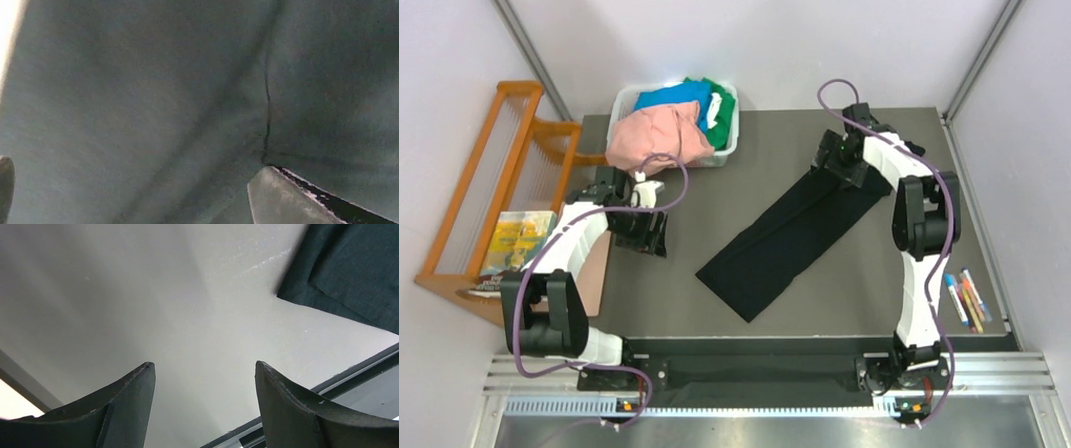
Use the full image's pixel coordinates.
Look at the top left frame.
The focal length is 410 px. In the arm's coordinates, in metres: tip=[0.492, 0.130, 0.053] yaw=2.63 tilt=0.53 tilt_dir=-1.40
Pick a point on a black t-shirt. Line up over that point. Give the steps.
Black t-shirt: pixel (224, 12)
Where the gripper would land: (154, 127)
Error right in the picture: about 0.025 m
Error up in the picture: about 0.052 m
Picture right, in the arm's axes = (cos(yaw), sin(yaw)) = (cos(2.63), sin(2.63)) = (-0.872, 0.490)
Picture up, in the arm's axes = (-sin(yaw), cos(yaw)) = (-0.490, -0.872)
Move = error right * picture right + error up * picture up = 0.025 * (-0.872, 0.490) + 0.052 * (-0.490, -0.872) = (-0.047, -0.033) m
Goal = tip + move = (0.492, 0.130) + (-0.047, -0.033) = (0.445, 0.097) m
Length of the move = sqrt((-0.047)^2 + (-0.033)^2) = 0.057 m
Lined up to begin with (within 0.02 m)? 0.057 >= 0.02, so no
